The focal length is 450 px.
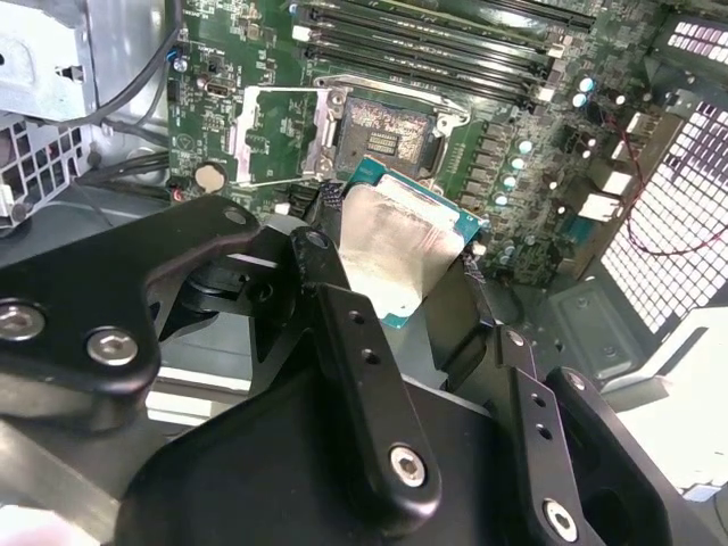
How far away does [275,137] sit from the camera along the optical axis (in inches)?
11.96

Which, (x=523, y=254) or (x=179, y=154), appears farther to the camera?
(x=523, y=254)

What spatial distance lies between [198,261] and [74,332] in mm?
31

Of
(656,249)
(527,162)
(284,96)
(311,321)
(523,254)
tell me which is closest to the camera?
(311,321)

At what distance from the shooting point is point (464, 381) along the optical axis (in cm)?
11.3

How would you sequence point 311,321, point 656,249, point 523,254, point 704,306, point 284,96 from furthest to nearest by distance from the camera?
point 523,254 > point 284,96 > point 656,249 > point 704,306 > point 311,321

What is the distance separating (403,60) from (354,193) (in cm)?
17.4

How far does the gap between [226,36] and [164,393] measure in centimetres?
20.8

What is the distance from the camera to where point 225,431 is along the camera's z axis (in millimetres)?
63

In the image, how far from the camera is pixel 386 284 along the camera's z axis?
0.14 metres

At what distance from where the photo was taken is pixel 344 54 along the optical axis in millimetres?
271

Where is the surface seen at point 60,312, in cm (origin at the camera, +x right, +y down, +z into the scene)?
(-4.2, 0.6, 6.3)

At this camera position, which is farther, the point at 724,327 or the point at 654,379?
the point at 654,379

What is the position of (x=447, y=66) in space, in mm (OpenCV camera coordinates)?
(52, -125, 274)

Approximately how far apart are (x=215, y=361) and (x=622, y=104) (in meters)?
0.29

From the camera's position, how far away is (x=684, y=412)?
241 mm

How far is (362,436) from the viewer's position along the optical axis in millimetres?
64

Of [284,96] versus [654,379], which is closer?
[654,379]

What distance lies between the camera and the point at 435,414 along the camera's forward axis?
8.2 centimetres

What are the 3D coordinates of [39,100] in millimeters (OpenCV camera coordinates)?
(-154, -81, 213)

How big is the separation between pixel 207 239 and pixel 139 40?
10.29 inches

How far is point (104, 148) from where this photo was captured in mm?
329

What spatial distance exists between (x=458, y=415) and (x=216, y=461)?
0.04 m
